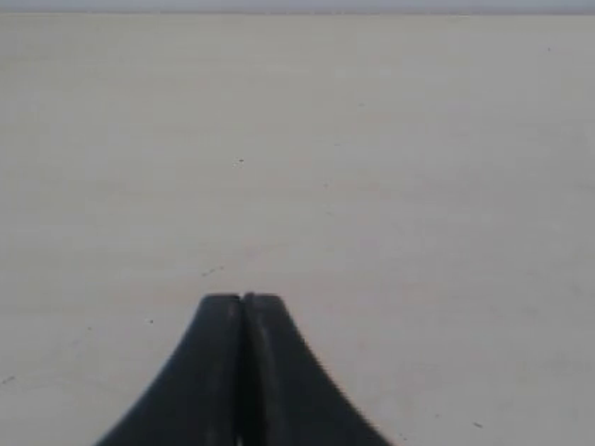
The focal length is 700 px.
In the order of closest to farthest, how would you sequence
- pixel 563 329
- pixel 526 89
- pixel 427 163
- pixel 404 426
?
pixel 404 426, pixel 563 329, pixel 427 163, pixel 526 89

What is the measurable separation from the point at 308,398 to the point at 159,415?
0.018 m

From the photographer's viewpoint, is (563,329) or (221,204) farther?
(221,204)

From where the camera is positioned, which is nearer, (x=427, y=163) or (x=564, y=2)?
(x=427, y=163)

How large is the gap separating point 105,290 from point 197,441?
30.9cm

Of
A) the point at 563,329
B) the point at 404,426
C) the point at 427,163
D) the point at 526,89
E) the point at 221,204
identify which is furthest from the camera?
the point at 526,89

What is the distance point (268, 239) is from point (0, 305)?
14.9 cm

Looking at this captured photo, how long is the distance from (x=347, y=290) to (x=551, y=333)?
101mm

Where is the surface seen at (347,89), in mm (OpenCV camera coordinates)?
(40, -106, 550)

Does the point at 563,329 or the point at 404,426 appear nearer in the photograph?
the point at 404,426

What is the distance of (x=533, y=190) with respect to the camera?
1.498 feet

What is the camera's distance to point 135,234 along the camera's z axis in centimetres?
40.6

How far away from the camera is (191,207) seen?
0.428 m

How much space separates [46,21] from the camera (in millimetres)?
628

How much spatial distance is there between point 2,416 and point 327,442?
0.276 m

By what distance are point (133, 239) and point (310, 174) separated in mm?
126

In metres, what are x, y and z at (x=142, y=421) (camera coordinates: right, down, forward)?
(-0.017, 0.022, 0.079)

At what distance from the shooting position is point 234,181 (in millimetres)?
449

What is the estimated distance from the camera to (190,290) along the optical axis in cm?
37.4

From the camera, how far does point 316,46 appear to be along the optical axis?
1.999 feet

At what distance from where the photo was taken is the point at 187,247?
400 mm

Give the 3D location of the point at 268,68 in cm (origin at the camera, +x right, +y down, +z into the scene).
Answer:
(-2.4, -12.9, 57.3)

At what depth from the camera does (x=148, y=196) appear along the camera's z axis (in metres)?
0.434
